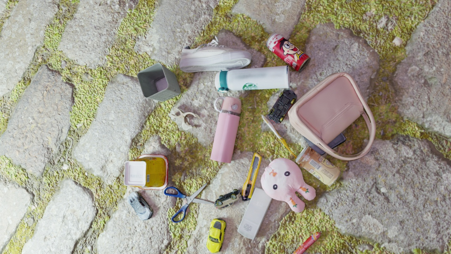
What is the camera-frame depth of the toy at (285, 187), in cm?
93.1
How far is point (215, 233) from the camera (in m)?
0.97
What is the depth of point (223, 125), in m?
0.95
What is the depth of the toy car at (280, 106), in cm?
96.4
